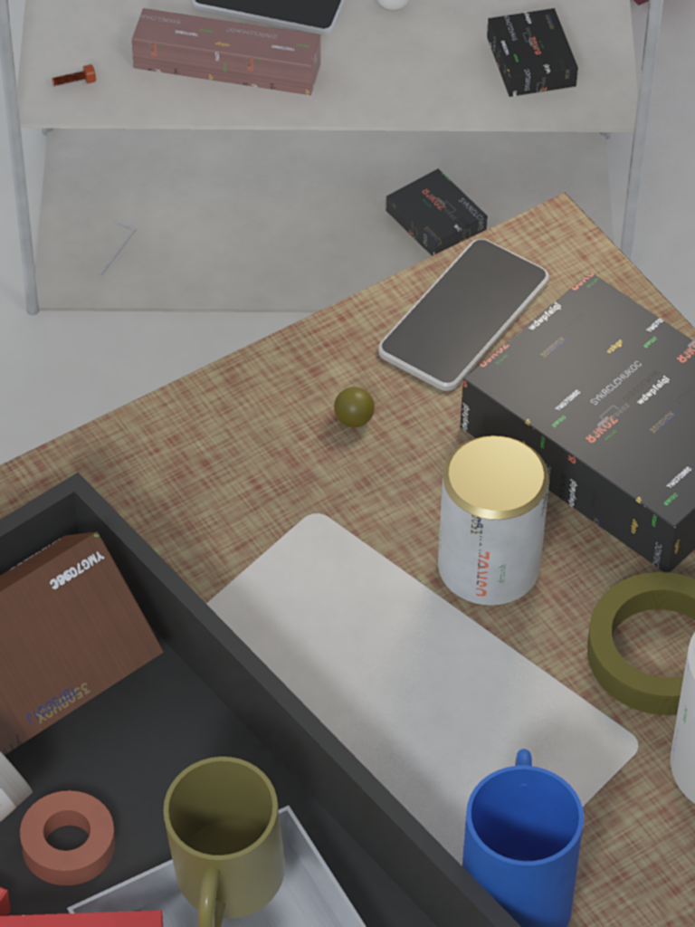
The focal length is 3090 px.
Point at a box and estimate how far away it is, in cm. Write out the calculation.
Pixel: (601, 414)
Opposite edges: (556, 495), (674, 328)
Size in pixels = sqrt((674 - 556)**2 + (495 - 328)**2) = 204 px
Actual size ~ 15.7 cm
Distance from the camera = focal length * actual size / size in pixels = 3090 * 15.7 / 204 = 237.8 cm
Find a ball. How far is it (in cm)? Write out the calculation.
Pixel: (354, 406)
Opposite edges: (334, 406), (374, 406)
Size in pixels = 374 - 334 = 40 px
Actual size ~ 3.0 cm
Distance from the camera = focal length * actual size / size in pixels = 3090 * 3.0 / 40 = 231.8 cm
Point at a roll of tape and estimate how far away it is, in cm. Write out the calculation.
Pixel: (74, 860)
Opposite edges: (21, 838), (114, 838)
Size in pixels = 114 - 21 = 93 px
Actual size ~ 6.2 cm
Distance from the camera = focal length * actual size / size in pixels = 3090 * 6.2 / 93 = 206.0 cm
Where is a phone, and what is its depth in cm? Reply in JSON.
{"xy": [463, 314], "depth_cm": 238.6}
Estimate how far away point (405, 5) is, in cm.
323.5
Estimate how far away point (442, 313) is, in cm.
238.6
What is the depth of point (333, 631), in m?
2.21
